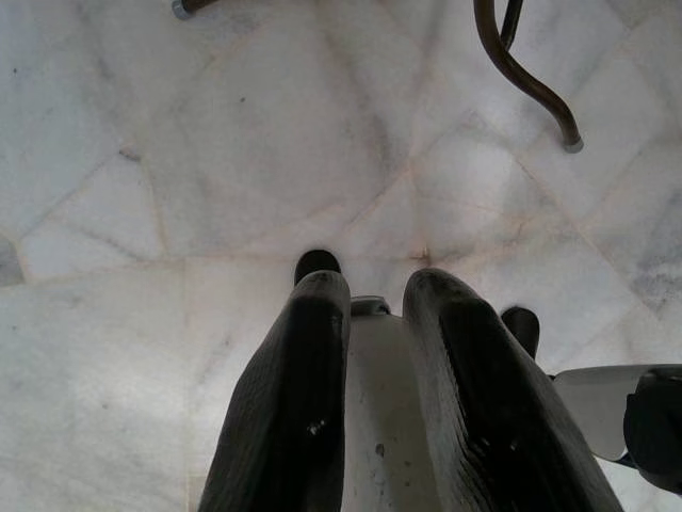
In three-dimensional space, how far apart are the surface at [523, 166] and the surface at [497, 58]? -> Looks like 8.2 in.
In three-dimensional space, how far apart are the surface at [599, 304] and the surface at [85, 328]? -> Looks like 31.0 in.
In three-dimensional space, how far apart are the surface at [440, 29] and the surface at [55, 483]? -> Looks like 34.8 in.
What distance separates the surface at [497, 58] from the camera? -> Depth: 20.9 in.
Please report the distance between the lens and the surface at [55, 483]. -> Somewhere near 24.2 in.
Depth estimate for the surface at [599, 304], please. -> Depth: 27.4 in.
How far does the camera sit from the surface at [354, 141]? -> Roughly 25.8 in from the viewpoint.
